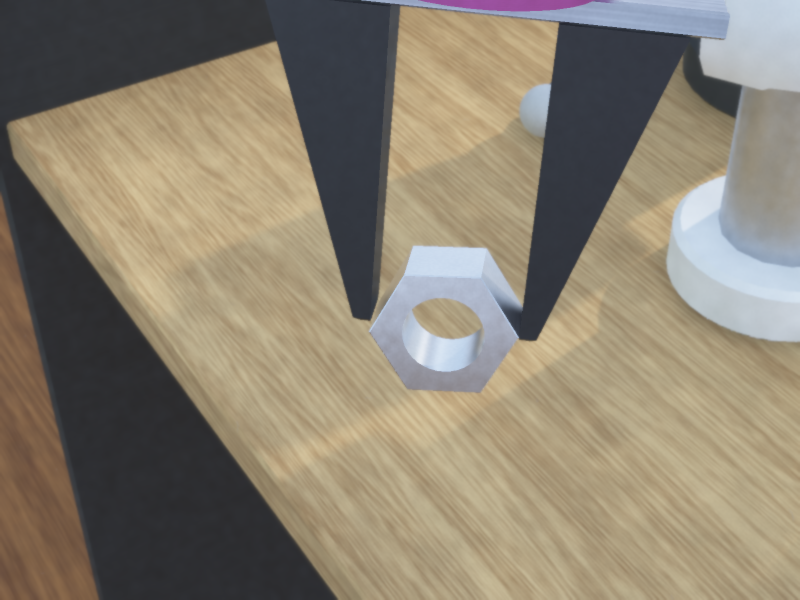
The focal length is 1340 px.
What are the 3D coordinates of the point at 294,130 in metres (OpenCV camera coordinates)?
(-0.070, -0.112, 0.884)

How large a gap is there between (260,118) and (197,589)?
560mm

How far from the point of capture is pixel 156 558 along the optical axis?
1.220 m

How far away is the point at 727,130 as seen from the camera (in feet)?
2.890

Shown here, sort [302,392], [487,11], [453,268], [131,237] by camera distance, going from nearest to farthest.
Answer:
[487,11], [453,268], [302,392], [131,237]

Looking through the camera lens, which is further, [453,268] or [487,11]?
[453,268]

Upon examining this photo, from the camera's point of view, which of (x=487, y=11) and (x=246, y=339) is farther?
(x=246, y=339)

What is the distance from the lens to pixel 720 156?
857 millimetres

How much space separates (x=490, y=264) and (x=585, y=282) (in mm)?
437

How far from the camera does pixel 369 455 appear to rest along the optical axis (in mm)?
658

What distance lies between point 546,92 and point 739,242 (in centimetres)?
19.0

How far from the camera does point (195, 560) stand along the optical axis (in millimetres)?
1252

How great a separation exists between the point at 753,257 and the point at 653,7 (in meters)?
0.456

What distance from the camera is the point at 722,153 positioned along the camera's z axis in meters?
0.860

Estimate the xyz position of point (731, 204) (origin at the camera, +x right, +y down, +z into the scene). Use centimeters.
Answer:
(17.8, -5.1, 71.9)

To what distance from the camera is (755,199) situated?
699 millimetres

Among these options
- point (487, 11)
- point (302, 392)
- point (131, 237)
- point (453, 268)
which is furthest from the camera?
point (131, 237)

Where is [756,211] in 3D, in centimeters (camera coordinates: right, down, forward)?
(18.7, -4.6, 70.3)

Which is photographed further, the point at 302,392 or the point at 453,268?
the point at 302,392

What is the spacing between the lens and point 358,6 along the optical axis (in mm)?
293

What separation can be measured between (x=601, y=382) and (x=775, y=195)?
0.131 meters

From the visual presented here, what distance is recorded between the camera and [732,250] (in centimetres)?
72.5

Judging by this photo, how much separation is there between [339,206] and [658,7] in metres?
0.086
